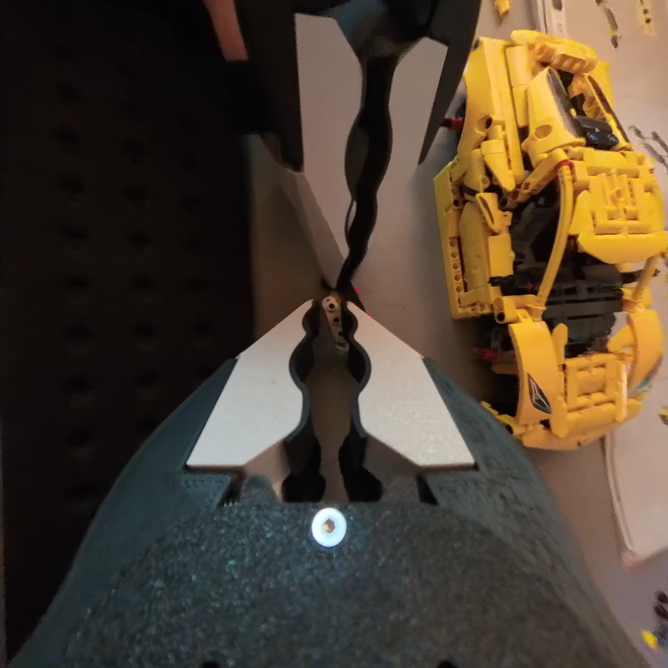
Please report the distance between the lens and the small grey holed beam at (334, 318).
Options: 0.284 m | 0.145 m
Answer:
0.145 m
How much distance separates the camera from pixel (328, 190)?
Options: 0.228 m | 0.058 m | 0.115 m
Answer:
0.115 m
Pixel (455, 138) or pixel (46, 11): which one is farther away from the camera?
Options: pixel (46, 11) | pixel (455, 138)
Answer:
pixel (455, 138)
